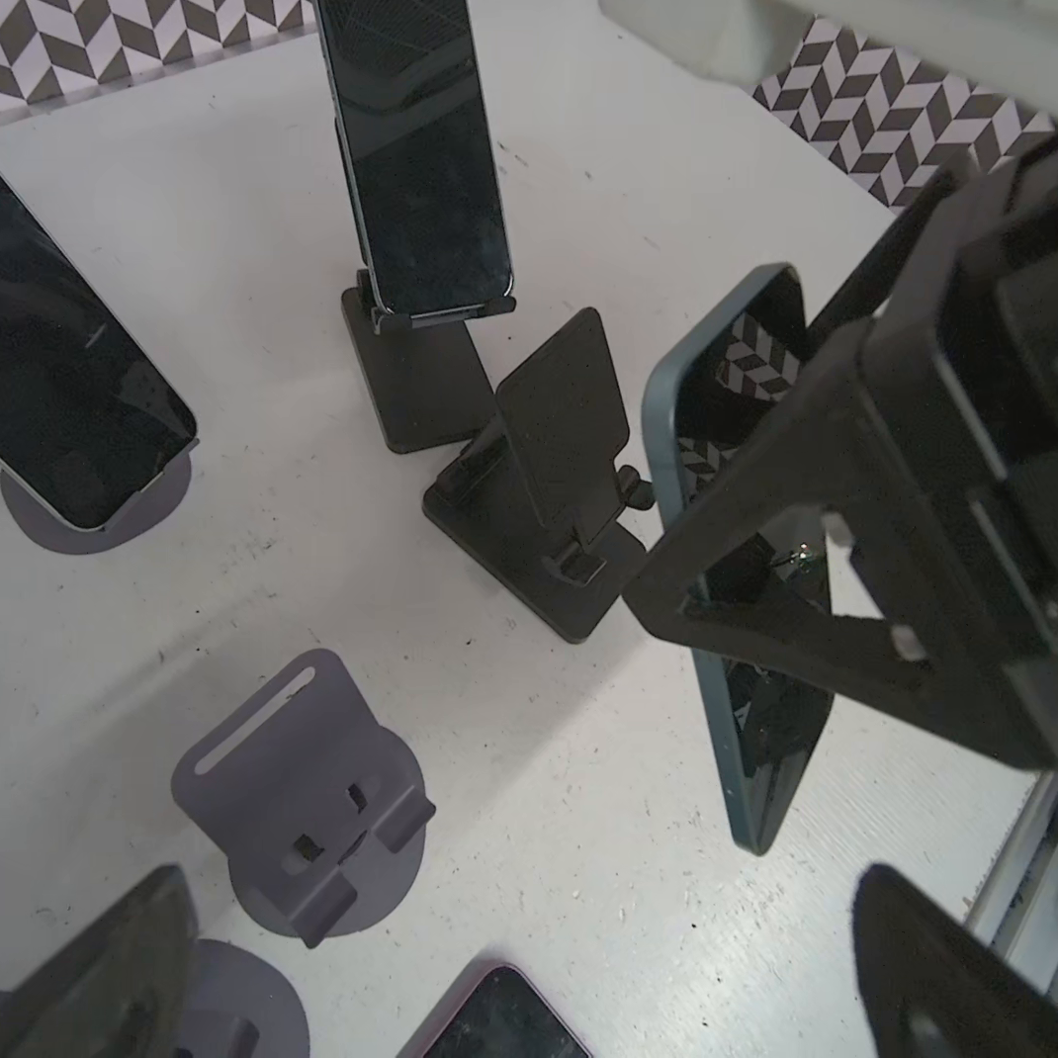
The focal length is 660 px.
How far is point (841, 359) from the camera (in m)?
0.095
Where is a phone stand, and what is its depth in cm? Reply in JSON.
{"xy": [309, 800], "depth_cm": 22.7}
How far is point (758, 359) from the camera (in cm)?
16.3
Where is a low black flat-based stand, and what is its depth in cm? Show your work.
Location: (421, 368)
Opposite edges: (362, 372), (470, 336)
Apparent span = sqrt((470 - 362)**2 + (372 - 336)**2) = 114 px
Real span ~ 7.2 cm
Depth = focal length * real span / apparent span = 660 * 7.2 / 114 = 41.7 cm
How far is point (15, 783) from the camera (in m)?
0.279
